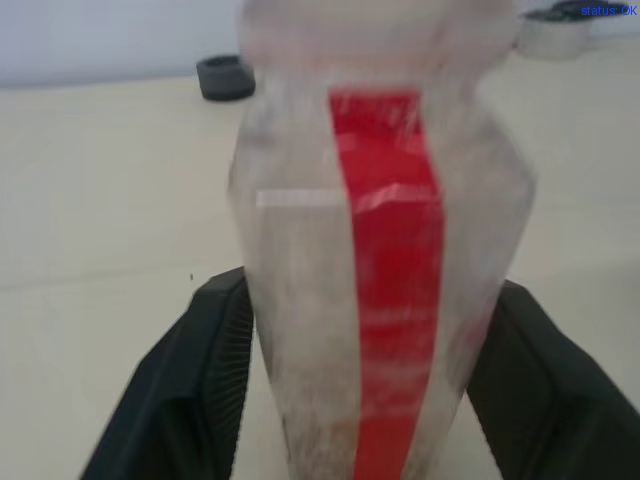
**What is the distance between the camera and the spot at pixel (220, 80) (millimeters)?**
From the look of it, the spot at pixel (220, 80) is 456 mm from the camera.

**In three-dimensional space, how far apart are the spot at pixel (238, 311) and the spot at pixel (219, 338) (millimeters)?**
The segment joining the spot at pixel (238, 311) and the spot at pixel (219, 338) has a length of 10 mm.

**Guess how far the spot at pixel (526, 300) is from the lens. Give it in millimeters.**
The spot at pixel (526, 300) appears at a camera distance of 74 mm.

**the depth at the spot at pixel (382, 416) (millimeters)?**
From the lens, the spot at pixel (382, 416) is about 71 mm away.

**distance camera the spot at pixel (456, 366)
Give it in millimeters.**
Looking through the camera, the spot at pixel (456, 366) is about 74 mm away.

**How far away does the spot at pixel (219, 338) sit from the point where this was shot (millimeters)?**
The z-distance from the camera to the spot at pixel (219, 338) is 67 mm.

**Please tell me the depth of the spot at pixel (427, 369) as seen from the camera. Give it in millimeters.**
The estimated depth of the spot at pixel (427, 369) from the camera is 68 mm.

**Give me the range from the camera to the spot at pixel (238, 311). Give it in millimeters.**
Measured from the camera, the spot at pixel (238, 311) is 76 mm away.

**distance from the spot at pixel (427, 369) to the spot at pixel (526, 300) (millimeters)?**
The segment joining the spot at pixel (427, 369) and the spot at pixel (526, 300) has a length of 24 mm.

